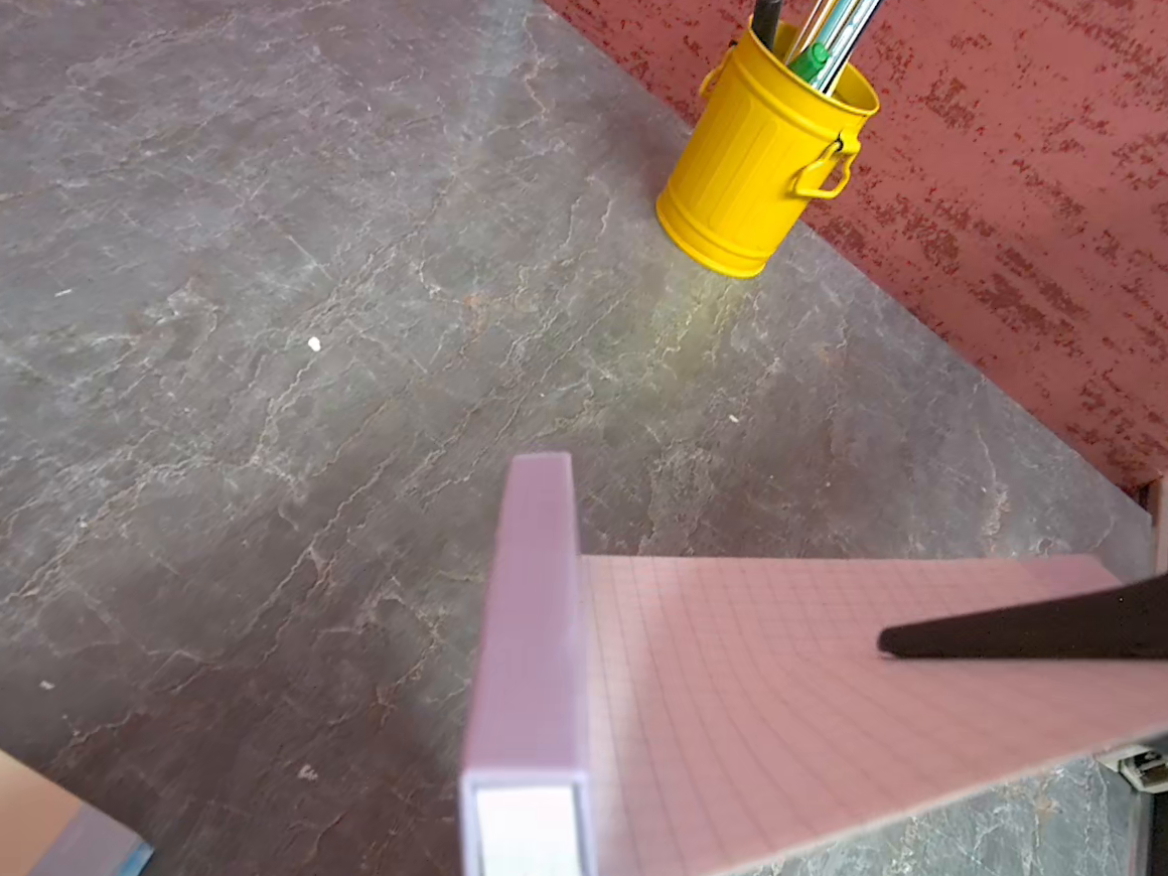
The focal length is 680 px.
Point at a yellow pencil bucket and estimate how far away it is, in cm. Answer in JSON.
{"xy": [774, 142], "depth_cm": 41.0}
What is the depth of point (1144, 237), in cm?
49.8
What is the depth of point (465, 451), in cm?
30.7
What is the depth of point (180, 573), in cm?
23.4
